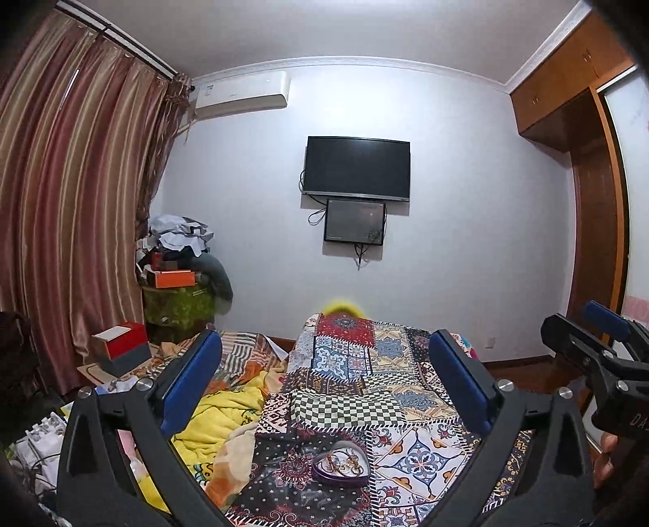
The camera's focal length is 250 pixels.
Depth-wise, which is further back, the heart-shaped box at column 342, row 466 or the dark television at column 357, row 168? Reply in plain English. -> It would be the dark television.
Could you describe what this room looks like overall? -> It is a lived-in room with pale walls, striped curtains and dark screens mounted on the far wall. A colourful patchwork cover and rumpled yellow fabric fill the foreground, with clothes and boxes piled by the curtains. Black gripper parts with blue pads frame the view on both sides.
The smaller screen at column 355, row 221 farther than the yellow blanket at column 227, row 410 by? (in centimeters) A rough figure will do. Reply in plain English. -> Approximately 112 cm.
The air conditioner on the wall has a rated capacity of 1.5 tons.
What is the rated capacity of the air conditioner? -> 1.5 tons
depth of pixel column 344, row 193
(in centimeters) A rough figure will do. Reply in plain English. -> It's 163 cm away.
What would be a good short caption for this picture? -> Grippers over a patchwork bedspread
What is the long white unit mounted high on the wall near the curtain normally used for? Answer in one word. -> Cooling
